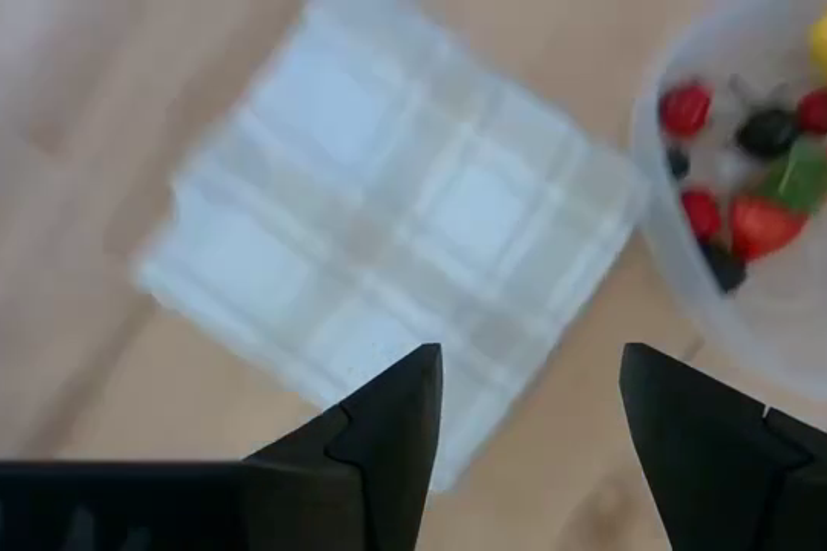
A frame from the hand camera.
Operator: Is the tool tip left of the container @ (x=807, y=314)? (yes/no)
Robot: Yes.
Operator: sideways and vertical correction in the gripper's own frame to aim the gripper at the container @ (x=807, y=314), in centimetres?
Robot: Right by 15.5 centimeters, then down by 4.4 centimeters.
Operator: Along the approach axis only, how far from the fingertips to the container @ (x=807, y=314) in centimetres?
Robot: 12.7 centimeters.
